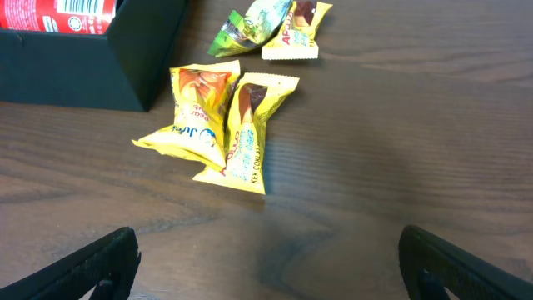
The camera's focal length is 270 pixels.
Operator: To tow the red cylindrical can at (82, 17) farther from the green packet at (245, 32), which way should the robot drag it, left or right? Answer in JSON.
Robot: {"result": "left"}
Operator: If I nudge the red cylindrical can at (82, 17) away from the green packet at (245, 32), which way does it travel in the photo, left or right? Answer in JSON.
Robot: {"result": "left"}
